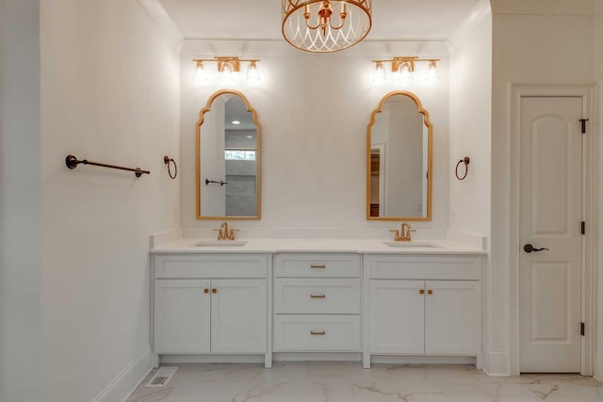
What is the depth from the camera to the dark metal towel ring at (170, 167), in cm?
286.8
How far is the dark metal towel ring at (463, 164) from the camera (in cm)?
281.9
